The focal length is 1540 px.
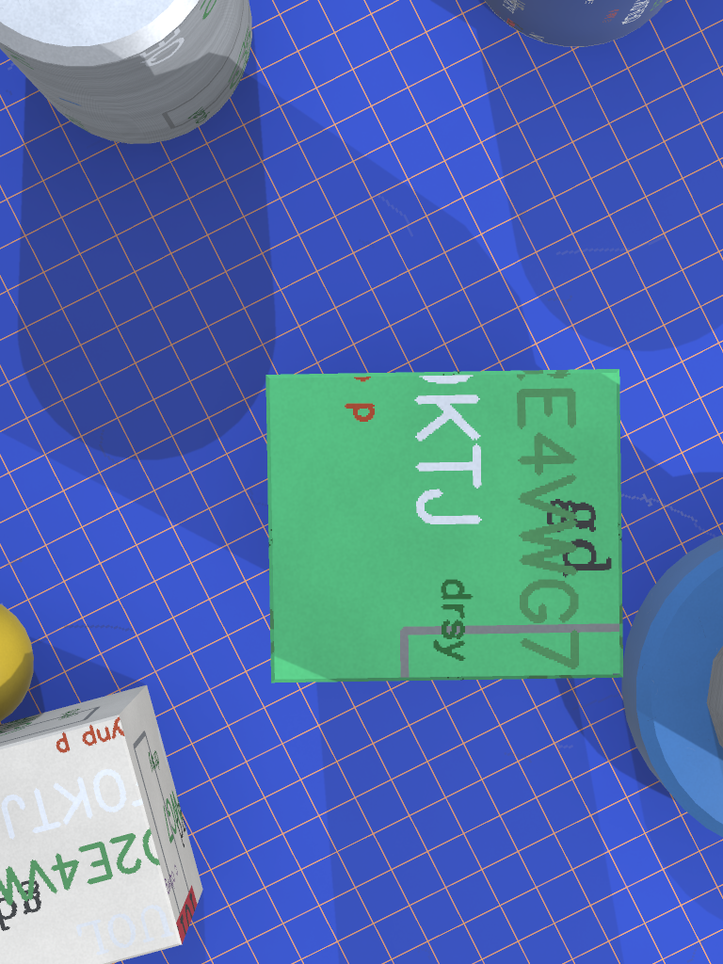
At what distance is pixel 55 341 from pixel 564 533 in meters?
0.25

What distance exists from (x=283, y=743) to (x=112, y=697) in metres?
0.06

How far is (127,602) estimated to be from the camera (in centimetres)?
50.7

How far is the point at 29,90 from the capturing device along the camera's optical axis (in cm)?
50.4

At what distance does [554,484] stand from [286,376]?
5.9 cm

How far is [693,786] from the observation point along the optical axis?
0.47 metres

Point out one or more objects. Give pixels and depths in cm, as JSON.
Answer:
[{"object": "box", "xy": [444, 525], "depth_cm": 31.2}]

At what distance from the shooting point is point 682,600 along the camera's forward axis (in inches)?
18.56

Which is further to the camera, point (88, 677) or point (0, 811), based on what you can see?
point (88, 677)

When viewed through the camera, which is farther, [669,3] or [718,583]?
[669,3]

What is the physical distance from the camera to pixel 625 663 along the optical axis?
19.58 inches

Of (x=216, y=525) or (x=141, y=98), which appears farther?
(x=216, y=525)

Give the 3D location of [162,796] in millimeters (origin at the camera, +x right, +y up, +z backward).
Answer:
(-62, -99, -482)

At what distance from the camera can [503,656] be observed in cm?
31.3

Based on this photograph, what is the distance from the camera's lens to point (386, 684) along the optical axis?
50.7 cm

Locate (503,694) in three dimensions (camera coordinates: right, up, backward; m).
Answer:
(0.047, -0.070, -0.507)

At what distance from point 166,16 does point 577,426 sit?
0.543 ft

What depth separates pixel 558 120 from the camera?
503mm
